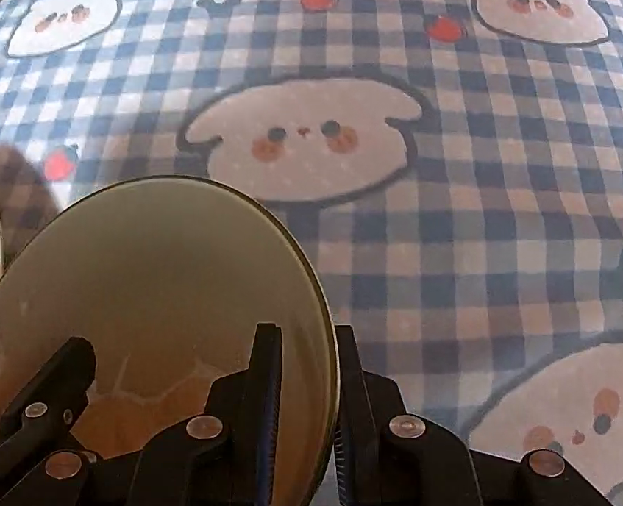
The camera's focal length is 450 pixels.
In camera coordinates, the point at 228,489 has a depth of 2.7 in.
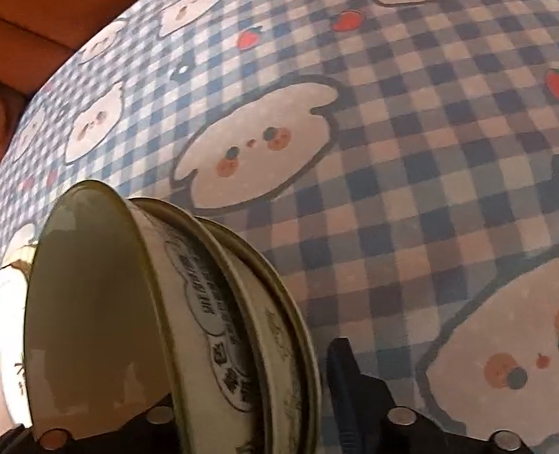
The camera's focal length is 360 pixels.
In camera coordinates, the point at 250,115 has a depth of 8.6 in.
